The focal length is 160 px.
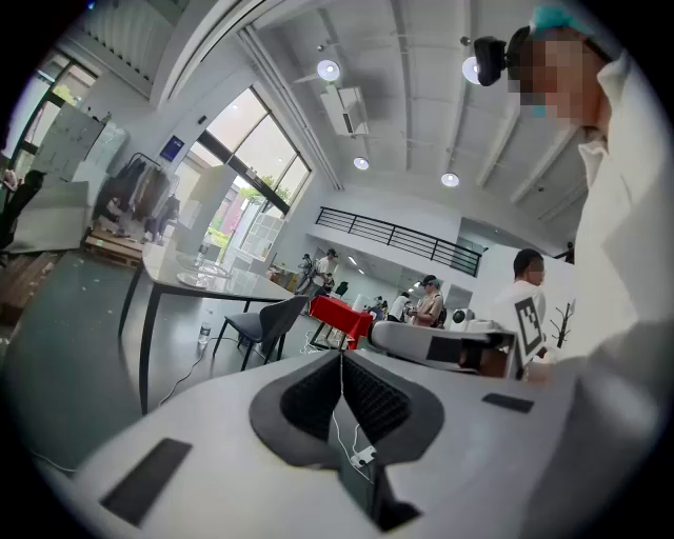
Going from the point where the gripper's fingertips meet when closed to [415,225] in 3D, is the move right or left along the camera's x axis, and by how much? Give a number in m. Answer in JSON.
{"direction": "right", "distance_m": 2.615}

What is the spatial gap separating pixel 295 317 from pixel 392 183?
627.7cm

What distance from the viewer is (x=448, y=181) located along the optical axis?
12.245 feet

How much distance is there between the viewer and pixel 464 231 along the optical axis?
5.150 metres

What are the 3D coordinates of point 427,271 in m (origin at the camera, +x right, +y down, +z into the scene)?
(2.661, 0.070, 4.435)

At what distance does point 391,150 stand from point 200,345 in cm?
679.1

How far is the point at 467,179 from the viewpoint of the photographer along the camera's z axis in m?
4.278

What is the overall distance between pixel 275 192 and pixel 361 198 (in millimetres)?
3233

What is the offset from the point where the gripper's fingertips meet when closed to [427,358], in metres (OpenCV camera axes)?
(0.065, 0.022, 0.002)

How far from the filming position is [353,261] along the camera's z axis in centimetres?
681.3

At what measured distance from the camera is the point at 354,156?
18.109ft

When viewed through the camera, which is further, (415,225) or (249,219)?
(415,225)

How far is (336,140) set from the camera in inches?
198.31

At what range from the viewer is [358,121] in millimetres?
3239

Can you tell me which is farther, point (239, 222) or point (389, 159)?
point (389, 159)

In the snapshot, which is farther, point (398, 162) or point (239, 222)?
point (398, 162)

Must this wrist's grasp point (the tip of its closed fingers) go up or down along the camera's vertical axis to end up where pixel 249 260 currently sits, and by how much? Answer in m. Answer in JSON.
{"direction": "up", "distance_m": 0.240}

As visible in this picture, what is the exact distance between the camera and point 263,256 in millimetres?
3694

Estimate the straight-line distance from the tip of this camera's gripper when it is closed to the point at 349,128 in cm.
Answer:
475.5

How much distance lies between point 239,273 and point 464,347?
59.47 inches

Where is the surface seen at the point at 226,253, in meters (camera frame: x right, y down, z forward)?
(-3.346, -0.467, 4.146)

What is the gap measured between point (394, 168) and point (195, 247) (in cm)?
666.0

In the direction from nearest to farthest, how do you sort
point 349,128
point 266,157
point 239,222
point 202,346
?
1. point 202,346
2. point 349,128
3. point 266,157
4. point 239,222

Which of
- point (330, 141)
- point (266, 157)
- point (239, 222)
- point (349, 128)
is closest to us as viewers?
point (349, 128)

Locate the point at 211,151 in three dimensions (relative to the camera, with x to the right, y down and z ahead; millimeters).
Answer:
(-2863, -2644, 2466)

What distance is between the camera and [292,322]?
4.092ft

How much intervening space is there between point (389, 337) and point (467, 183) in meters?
6.993
